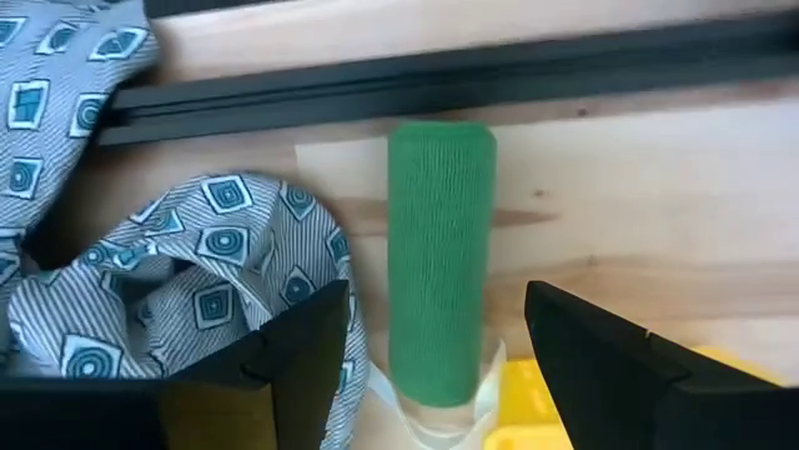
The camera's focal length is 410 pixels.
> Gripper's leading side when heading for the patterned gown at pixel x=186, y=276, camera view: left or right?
left
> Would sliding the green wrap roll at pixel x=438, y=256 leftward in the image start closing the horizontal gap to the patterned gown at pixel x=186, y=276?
yes
